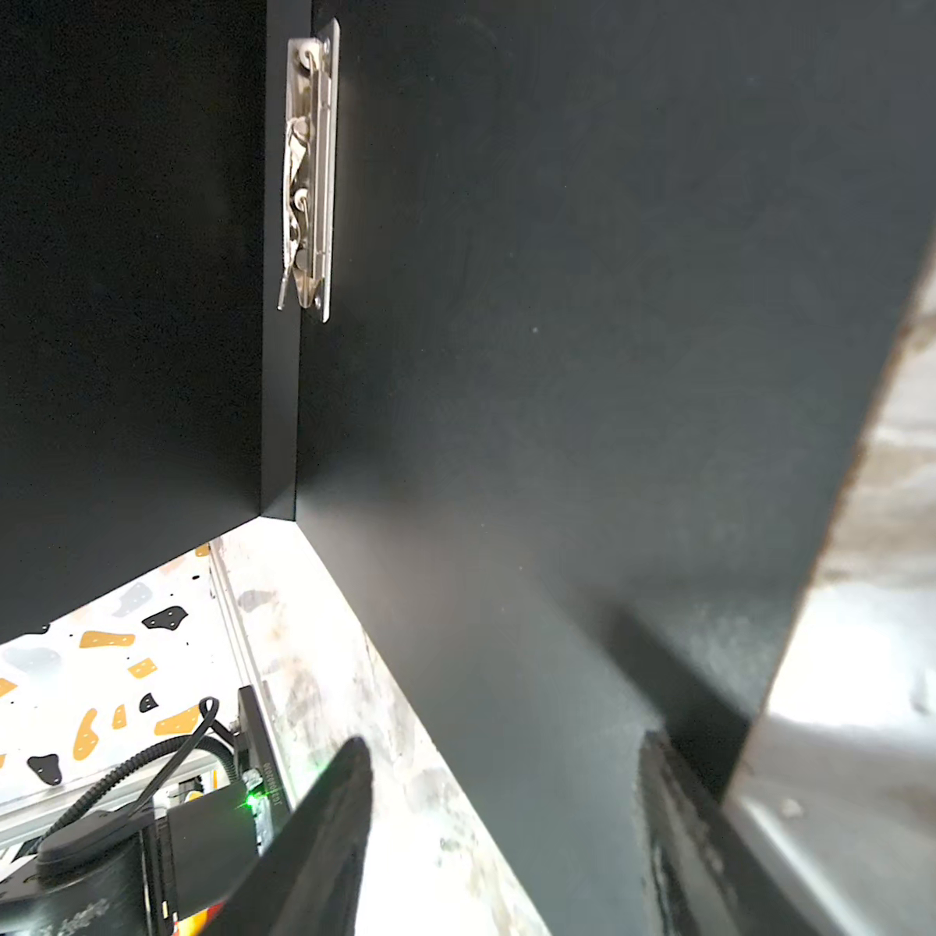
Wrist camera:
1. What lateral correction lines the TCP up with the metal clip near [310, 53]? (Unit: m)
0.070 meters left.
2. In the direction the fingers point, how far is the metal clip near [310, 53] ahead of the jaws? (Unit: m)
0.177 meters.
3. What's the image-vertical offset of the metal clip near [310, 53] from the gripper's line in the wrist camera? (Unit: m)
0.127 meters up.
